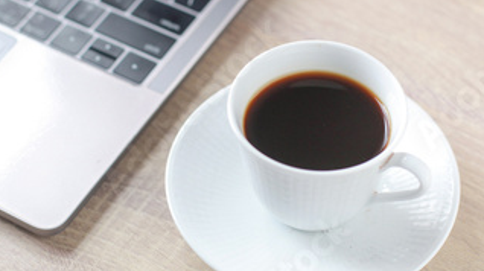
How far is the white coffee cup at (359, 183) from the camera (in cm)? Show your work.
Edge pixels: (277, 45), (342, 224)
True span ≈ 13.1 cm
Span in the image = sqrt((342 - 277)^2 + (224 - 45)^2) = 190 px
Focal length ≈ 710 px
Distance from the camera = focal length * true span / span in the image = 710 * 13.1 / 190 = 49.0 cm
